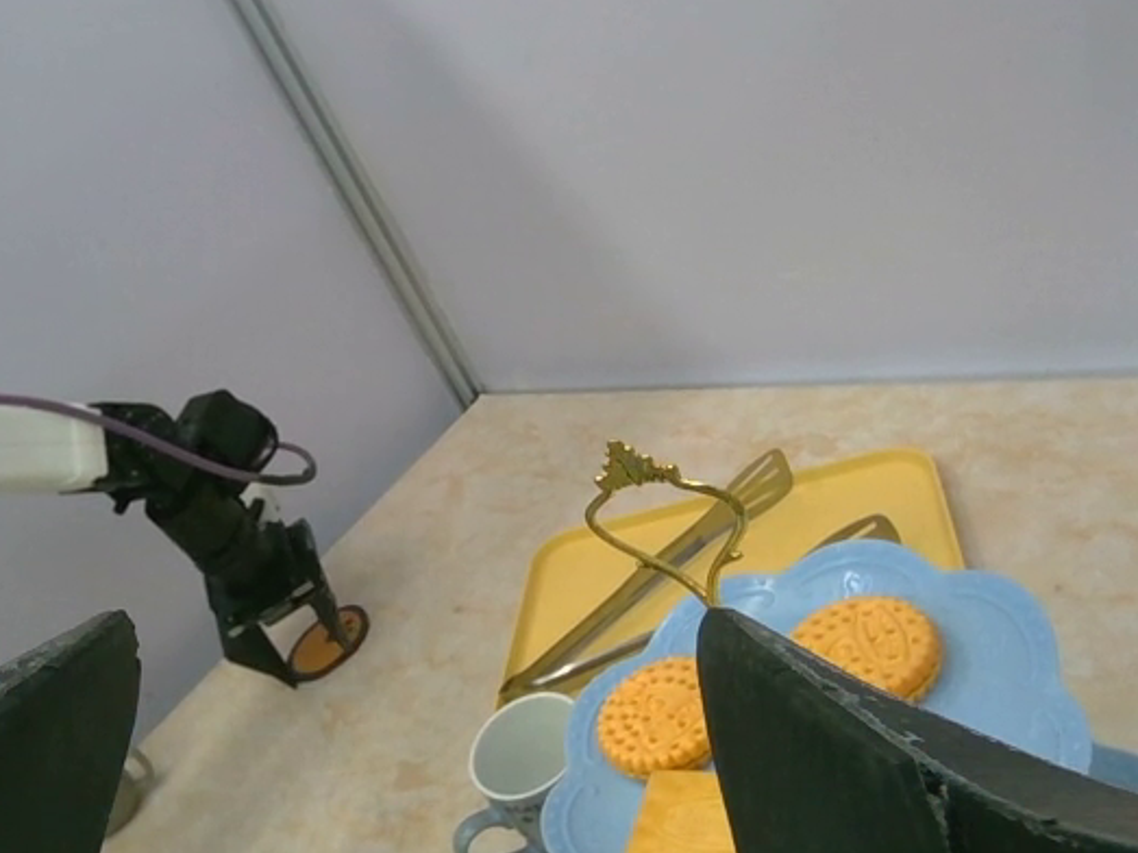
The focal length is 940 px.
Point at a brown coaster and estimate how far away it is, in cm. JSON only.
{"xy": [316, 656], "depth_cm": 83.1}
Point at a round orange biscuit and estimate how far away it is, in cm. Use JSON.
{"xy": [873, 634], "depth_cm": 28.6}
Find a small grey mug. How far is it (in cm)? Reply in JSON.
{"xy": [514, 758], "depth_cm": 51.5}
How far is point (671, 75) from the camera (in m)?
0.738
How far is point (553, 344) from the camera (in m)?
1.021
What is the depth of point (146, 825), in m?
0.769
